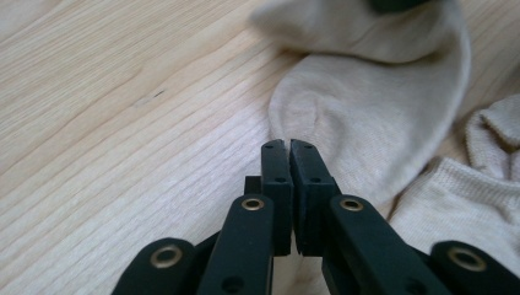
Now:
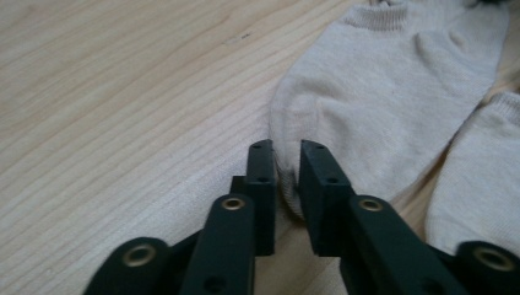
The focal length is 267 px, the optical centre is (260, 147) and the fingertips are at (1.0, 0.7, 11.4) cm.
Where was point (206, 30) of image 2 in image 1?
[114, 88]
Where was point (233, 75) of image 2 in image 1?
[140, 148]
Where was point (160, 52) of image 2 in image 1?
[56, 120]
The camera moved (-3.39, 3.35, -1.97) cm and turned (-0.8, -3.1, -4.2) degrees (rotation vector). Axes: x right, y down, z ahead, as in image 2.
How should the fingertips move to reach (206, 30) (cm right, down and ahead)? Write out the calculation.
Match in image 1: (114, 88)
Lens distortion: small
Without the rotation = (114, 88) rotated by (0.8, 3.1, 4.2) degrees = (136, 76)
Parallax in x = 136 - 206 = -70 px
Pixels from centre = 136 - 260 = -124 px
Depth = (focal length * move right - pixels from centre * move ahead) / parallax = (267 * (-3.39) - (-124) * (-1.97)) / (-70) = (-905.13 - 244.28) / (-70) = -1149.41 / (-70) = 16.4 cm
Right of the camera = (x - centre x) * depth / focal length = (206 - 260) * 16.4 / 267 = -3.3 cm
Down from the camera = (y - centre y) * depth / focal length = (30 - 147) * 16.4 / 267 = -7.2 cm
From the fingertips = (right, down, depth) - fingertips = (-3.3, -7.2, 16.4) - (1.0, 0.7, 11.4) = (-4.3, -7.9, 5.0) cm
Between the fingers? no
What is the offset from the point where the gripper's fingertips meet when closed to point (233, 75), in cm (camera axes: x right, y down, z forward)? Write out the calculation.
Match in image 1: (140, 148)
Lens distortion: small
Without the rotation = (140, 148) rotated by (0.8, 3.1, 4.2) degrees = (157, 136)
Parallax in x = 157 - 233 = -76 px
Pixels from centre = 157 - 260 = -103 px
Depth = (focal length * move right - pixels from centre * move ahead) / parallax = (267 * (-3.39) - (-103) * (-1.97)) / (-76) = (-905.13 - 202.91) / (-76) = -1108.04 / (-76) = 14.6 cm
Right of the camera = (x - centre x) * depth / focal length = (233 - 260) * 14.6 / 267 = -1.5 cm
Down from the camera = (y - centre y) * depth / focal length = (75 - 147) * 14.6 / 267 = -3.9 cm
From the fingertips = (right, down, depth) - fingertips = (-1.5, -3.9, 14.6) - (1.0, 0.7, 11.4) = (-2.5, -4.6, 3.2) cm
Between the fingers? no
